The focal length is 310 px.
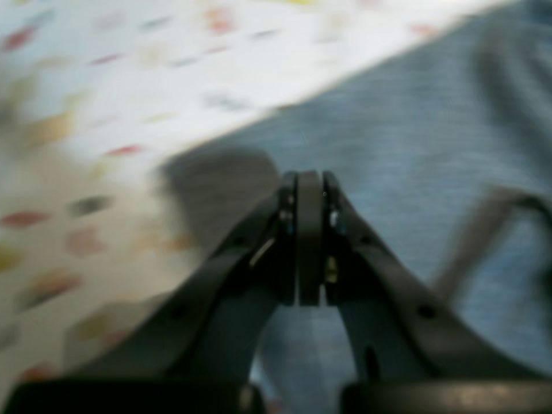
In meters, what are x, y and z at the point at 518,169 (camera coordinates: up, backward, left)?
(0.018, -0.140, -0.117)

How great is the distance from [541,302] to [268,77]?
0.535 ft

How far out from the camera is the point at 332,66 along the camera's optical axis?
148mm

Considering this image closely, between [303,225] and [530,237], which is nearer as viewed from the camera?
[303,225]

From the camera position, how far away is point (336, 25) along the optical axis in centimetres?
15.1

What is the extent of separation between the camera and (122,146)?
0.470ft

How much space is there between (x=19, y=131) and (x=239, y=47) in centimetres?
10.2

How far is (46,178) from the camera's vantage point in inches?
5.55

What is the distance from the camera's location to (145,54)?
0.493ft

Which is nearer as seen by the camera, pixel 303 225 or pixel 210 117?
pixel 303 225

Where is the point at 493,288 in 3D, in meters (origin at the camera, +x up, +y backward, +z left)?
(-0.037, -0.131, -0.098)

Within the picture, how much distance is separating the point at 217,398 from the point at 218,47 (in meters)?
0.150

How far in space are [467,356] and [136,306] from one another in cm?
12.2

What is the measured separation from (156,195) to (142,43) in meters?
0.072

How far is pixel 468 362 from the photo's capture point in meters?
0.048

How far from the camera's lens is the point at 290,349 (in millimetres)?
123

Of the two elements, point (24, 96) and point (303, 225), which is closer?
point (303, 225)

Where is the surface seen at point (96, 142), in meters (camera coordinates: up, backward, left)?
(0.028, -0.144, 0.077)

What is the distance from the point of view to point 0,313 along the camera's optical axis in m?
0.132

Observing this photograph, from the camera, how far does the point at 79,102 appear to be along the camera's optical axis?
147mm

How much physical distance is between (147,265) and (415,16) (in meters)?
0.173
